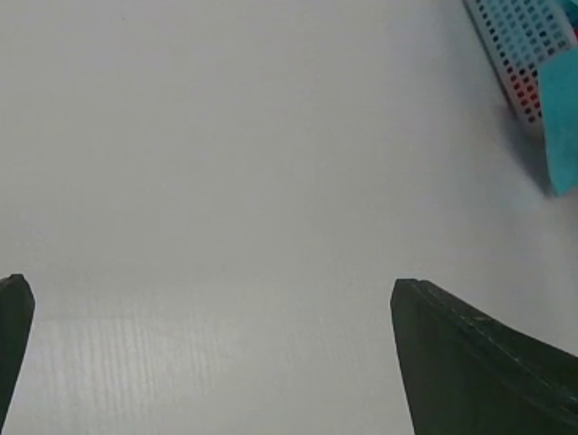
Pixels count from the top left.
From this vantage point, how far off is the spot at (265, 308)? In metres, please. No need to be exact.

The depth is 0.41 metres.

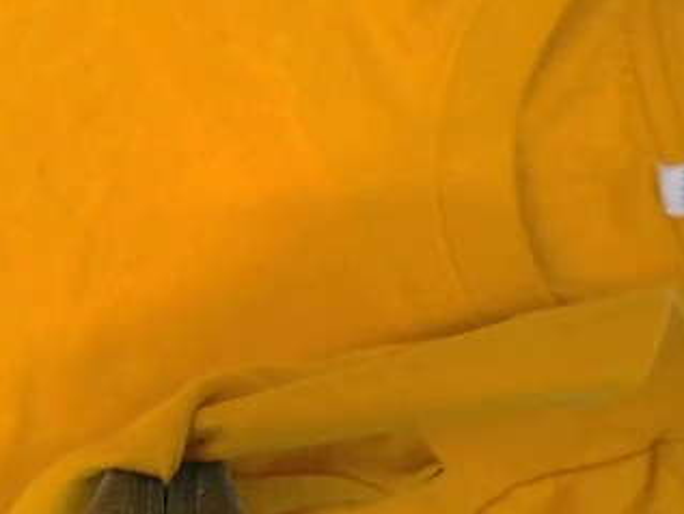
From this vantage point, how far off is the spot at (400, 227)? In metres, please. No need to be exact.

The depth is 0.25 metres.

